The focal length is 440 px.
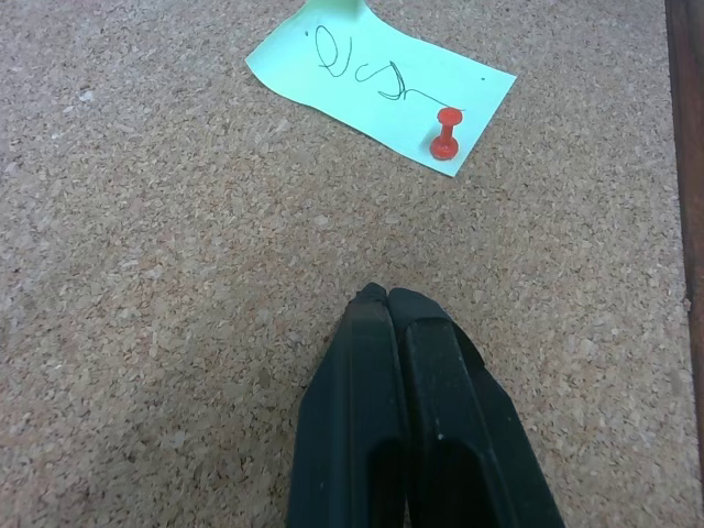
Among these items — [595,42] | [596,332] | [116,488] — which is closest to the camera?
[116,488]

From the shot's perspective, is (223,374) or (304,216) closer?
(223,374)

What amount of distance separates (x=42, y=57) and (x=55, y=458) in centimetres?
12.6

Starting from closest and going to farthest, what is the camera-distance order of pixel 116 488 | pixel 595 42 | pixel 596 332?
1. pixel 116 488
2. pixel 596 332
3. pixel 595 42

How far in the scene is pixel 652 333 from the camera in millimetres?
106

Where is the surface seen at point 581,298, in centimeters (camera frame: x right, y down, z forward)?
(5.9, 0.8, 11.0)

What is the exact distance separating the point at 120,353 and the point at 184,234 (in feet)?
0.108

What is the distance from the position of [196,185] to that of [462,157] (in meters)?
0.077

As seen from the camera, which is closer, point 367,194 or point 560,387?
point 560,387

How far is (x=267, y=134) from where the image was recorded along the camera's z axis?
0.423ft

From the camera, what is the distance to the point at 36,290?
103mm

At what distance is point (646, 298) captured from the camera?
0.111 meters

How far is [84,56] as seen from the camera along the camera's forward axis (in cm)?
14.0

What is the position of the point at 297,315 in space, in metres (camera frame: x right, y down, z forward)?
(-0.013, 0.012, 0.104)

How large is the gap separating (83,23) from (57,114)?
0.141ft

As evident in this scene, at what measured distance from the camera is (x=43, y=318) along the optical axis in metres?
0.100

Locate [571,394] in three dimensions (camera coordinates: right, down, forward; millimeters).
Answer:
(50, 29, 98)

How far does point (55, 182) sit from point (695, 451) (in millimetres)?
171

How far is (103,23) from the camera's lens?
0.485 feet

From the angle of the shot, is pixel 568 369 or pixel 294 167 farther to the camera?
pixel 294 167

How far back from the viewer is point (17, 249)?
10.8 centimetres

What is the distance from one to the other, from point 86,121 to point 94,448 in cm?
9.4

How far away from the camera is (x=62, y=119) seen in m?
0.128
